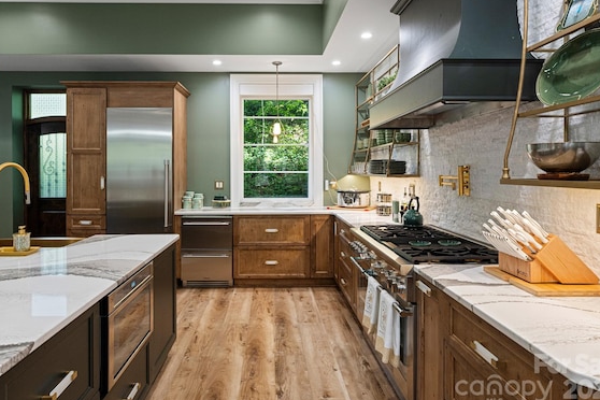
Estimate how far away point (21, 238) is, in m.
2.227
